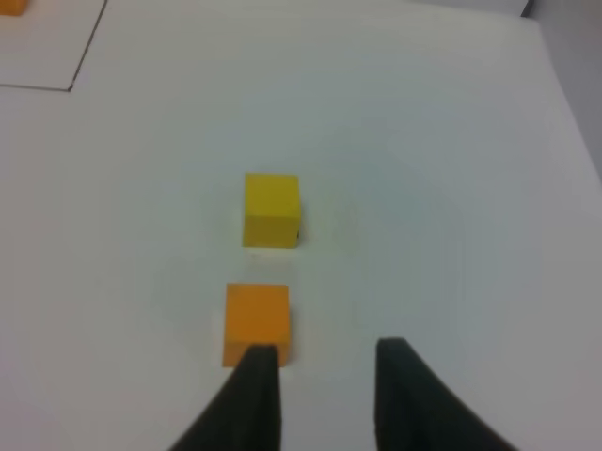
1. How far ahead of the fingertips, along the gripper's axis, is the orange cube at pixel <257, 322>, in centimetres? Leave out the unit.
20.4
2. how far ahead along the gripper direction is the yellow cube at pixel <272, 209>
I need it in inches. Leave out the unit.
11.0
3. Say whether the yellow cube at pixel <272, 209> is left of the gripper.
Yes.
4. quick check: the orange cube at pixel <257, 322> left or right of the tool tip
left
